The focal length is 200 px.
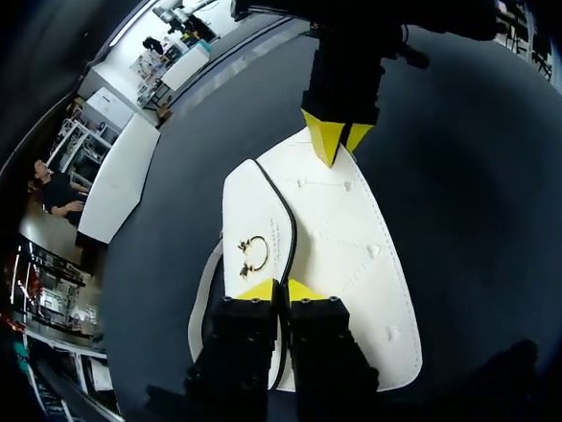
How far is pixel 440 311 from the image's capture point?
0.350ft

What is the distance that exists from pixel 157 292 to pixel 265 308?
30.1 cm

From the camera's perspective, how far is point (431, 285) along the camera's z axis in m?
0.120

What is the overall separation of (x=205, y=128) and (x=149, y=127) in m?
0.441

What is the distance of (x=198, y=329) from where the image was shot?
20.2 centimetres

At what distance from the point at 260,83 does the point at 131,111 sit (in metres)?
5.126

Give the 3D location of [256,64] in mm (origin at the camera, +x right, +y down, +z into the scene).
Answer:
(-71, -426, 477)

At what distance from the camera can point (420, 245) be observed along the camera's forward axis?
137 mm

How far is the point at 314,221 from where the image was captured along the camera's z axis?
0.461ft

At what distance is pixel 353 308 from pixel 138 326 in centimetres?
40.3

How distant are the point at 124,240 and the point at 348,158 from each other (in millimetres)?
610

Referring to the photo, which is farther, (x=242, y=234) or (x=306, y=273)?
(x=242, y=234)

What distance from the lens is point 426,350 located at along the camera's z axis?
3.86 inches

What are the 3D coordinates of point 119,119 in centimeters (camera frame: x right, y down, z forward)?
(-350.3, -198.1, 301.5)

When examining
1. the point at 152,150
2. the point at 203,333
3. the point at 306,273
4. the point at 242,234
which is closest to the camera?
the point at 306,273

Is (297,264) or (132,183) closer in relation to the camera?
(297,264)

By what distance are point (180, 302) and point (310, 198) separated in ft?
0.769

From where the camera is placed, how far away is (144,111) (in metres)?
4.127

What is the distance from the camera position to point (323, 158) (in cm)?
15.4

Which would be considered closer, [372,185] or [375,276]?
[375,276]

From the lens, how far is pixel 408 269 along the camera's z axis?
0.136 m

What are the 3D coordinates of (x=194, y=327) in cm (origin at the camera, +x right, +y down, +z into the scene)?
(-10.6, 14.3, 20.2)

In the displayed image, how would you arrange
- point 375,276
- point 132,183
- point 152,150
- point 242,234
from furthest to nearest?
point 152,150, point 132,183, point 242,234, point 375,276
